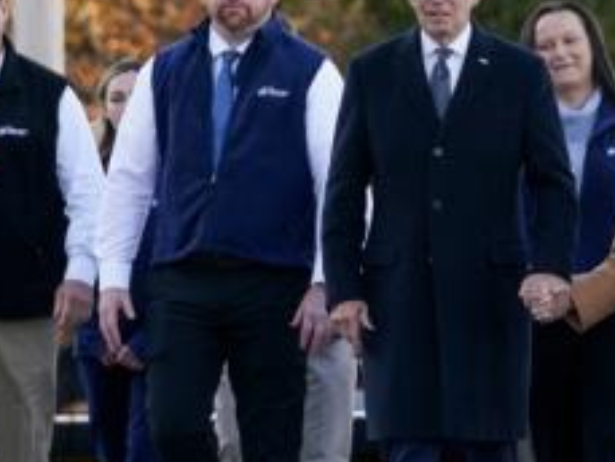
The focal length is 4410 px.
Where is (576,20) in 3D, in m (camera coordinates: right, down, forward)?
(0.87, -0.68, 14.22)

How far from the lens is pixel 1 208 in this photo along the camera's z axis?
13.6 meters

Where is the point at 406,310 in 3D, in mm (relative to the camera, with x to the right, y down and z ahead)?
(280, 223, 12455)

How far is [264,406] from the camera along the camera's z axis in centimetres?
1317

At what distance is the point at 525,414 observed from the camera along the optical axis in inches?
492

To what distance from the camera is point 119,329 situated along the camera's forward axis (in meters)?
13.4

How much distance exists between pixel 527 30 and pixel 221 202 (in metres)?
1.79

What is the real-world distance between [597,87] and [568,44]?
24 cm

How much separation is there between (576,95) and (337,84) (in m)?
1.25

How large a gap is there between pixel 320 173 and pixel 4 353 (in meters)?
1.23

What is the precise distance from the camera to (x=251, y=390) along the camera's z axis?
13.2 meters

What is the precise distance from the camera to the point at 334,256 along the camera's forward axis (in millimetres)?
12505

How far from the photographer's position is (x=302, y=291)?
13127mm

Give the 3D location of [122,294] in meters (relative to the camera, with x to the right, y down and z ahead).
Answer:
(-0.55, 0.19, 13.20)

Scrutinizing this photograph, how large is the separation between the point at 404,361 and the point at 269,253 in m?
0.77

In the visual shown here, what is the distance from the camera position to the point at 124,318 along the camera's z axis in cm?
1381

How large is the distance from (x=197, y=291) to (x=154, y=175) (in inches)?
24.1

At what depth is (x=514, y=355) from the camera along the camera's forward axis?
1249 cm
